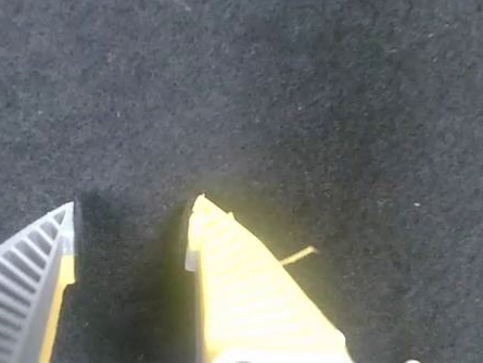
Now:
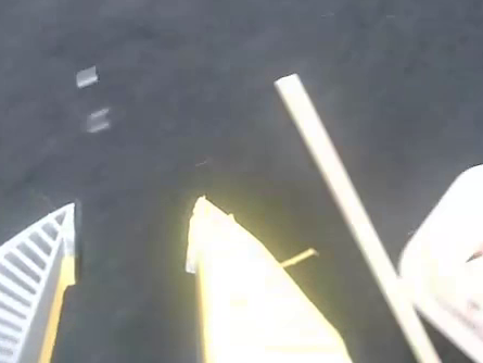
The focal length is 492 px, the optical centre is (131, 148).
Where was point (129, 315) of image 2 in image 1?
[296, 92]
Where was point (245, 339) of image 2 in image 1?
on the gripper
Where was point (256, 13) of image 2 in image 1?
out of view
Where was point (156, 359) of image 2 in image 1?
[312, 165]
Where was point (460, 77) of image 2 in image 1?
out of view
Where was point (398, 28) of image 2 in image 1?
out of view
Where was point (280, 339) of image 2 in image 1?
on the gripper
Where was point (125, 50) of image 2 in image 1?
out of view
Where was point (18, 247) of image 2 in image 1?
on the gripper
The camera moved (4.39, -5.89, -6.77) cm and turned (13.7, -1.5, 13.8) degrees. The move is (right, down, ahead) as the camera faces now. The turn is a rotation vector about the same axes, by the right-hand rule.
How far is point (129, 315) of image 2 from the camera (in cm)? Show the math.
In image 1: (296, 92)
Lens distortion: small
With the camera's turn undone = (296, 92) rotated by (-13.7, 1.5, -13.8) degrees = (305, 170)
Parallax in x = 305 - 129 = 176 px
Pixels from centre = 305 - 131 = 174 px
Depth = (focal length * move right - pixels from centre * move ahead) / parallax = (492 * 4.39 - 174 * (-6.77)) / 176 = (2159.88 - (-1177.98)) / 176 = 3337.86 / 176 = 19.0 cm
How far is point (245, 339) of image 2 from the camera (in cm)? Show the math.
In image 1: it moves with the camera, so can't triangulate
Depth by eye ≈ 8.1 cm
